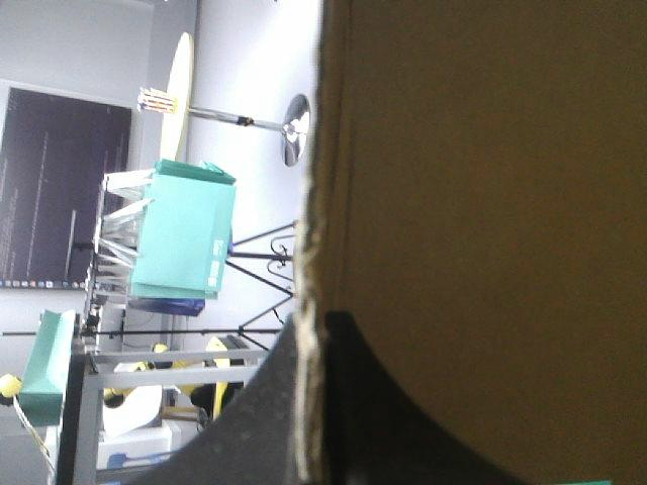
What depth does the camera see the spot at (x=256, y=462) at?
Around 6.2 cm.
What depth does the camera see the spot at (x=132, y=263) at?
Around 178.0 cm.
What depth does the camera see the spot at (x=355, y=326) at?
Around 10.8 cm.
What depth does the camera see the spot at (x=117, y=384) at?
Around 147.6 cm.
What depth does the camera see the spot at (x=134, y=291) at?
Around 175.4 cm.
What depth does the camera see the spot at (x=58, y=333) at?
Around 173.6 cm.
